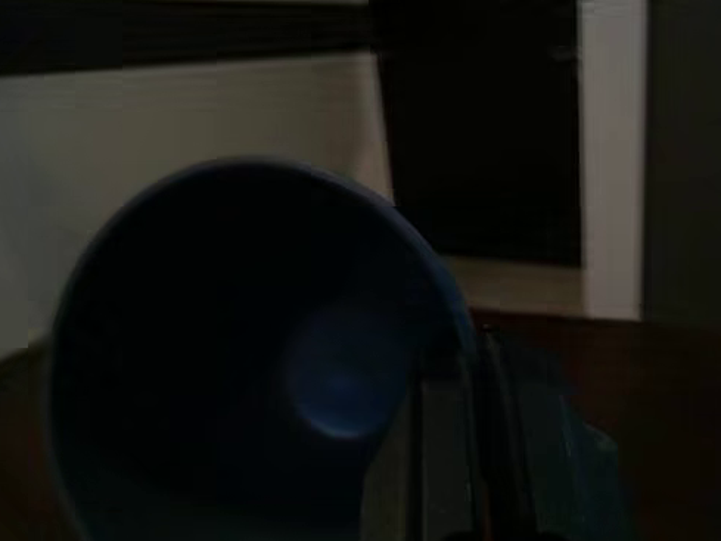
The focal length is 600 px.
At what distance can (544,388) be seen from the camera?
8.1 cm

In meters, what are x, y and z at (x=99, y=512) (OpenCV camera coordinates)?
(-0.049, 0.046, 0.117)

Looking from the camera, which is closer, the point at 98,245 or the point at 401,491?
the point at 401,491

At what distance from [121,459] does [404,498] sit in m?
0.081

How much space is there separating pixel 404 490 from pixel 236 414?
0.292 ft

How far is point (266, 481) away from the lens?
0.145 metres

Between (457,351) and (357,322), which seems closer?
(457,351)

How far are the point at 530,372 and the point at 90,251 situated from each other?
0.086 metres

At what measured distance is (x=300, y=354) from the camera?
0.158 metres

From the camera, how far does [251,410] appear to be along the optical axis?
15.4 cm

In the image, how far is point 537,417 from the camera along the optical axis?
0.076 m

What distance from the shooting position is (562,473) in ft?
0.231

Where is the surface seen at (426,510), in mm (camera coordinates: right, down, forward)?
(8, 28, 68)

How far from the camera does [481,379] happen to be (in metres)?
0.091

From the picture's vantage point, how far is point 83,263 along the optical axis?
4.69 inches

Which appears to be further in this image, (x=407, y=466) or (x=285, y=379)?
(x=285, y=379)

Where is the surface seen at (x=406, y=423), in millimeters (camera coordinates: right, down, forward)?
(6, 21, 80)

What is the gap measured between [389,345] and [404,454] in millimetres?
74

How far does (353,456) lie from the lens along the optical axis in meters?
0.152

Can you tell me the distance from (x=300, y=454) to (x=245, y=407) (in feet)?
0.060

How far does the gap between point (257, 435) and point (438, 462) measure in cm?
8.7
